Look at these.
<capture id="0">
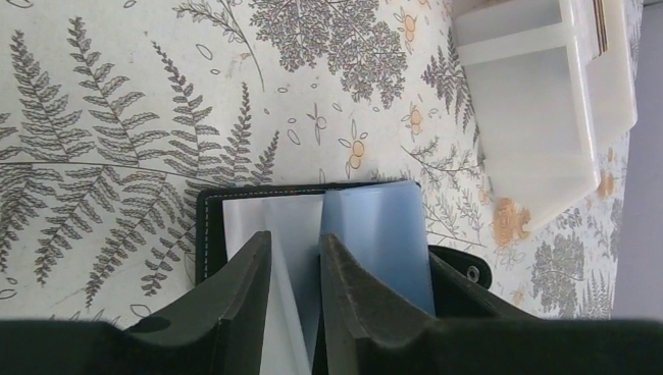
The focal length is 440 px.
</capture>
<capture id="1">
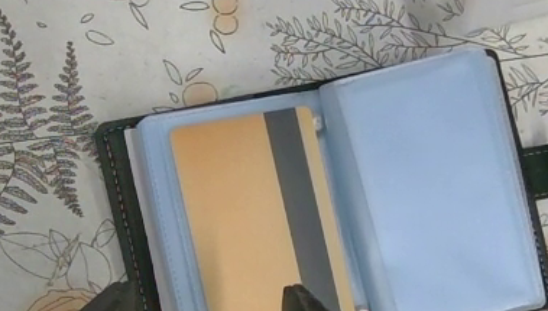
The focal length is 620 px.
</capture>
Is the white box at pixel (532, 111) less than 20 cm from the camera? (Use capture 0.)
No.
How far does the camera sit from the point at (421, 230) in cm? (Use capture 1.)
23 cm.
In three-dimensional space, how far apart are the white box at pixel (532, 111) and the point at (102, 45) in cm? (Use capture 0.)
27 cm.
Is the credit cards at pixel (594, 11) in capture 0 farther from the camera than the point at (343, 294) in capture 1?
Yes.
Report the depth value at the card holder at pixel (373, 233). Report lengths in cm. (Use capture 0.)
23 cm.
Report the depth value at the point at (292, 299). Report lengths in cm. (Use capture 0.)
21 cm.
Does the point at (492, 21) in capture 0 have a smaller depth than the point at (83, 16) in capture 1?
No.
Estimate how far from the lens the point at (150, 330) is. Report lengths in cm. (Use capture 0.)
7 cm.
